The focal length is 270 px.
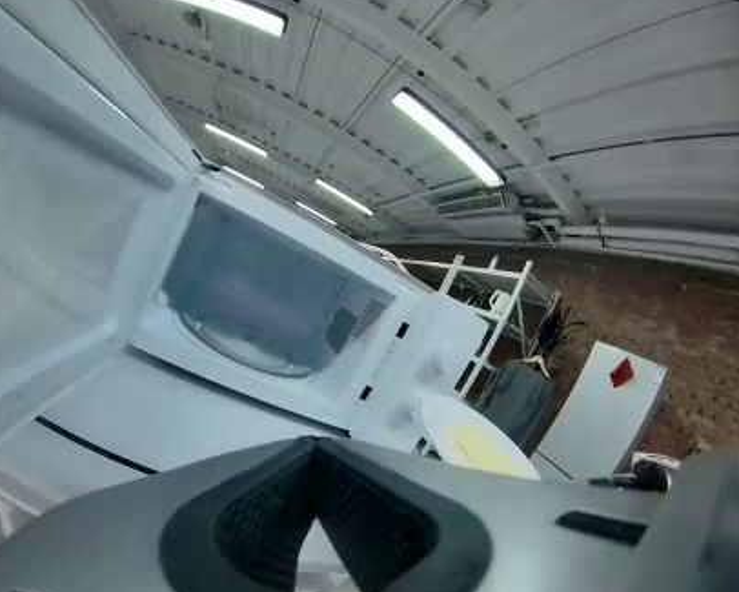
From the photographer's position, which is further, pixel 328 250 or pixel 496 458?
pixel 328 250

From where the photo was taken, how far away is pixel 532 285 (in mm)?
2457

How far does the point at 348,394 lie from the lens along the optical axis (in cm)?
37.0

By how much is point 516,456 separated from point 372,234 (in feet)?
15.164

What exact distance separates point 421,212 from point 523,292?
2100mm

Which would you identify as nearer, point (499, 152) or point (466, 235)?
point (499, 152)

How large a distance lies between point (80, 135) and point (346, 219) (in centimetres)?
469.2

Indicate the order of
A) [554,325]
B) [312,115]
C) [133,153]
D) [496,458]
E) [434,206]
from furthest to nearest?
[434,206] > [312,115] > [554,325] > [496,458] > [133,153]

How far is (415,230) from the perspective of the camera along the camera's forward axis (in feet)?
14.705

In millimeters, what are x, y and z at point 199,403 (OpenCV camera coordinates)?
(-194, 128, 267)

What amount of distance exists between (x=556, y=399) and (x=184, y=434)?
2579 millimetres

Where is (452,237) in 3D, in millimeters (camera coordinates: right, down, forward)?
(1249, -865, 4140)

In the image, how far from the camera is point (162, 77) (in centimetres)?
274.2

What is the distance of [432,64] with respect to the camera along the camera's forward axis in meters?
1.679

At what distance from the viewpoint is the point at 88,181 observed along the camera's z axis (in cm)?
10.5

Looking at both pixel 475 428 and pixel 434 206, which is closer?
pixel 475 428

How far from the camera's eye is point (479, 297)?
10.204ft

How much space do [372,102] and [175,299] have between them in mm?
3011

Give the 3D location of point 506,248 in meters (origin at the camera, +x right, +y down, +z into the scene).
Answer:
(1.763, -0.600, 3.463)

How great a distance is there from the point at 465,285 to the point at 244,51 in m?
3.681

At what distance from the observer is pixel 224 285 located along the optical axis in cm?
51.2

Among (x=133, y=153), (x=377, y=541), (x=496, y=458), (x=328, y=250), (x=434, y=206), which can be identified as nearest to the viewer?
(x=377, y=541)

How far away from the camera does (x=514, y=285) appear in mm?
2585
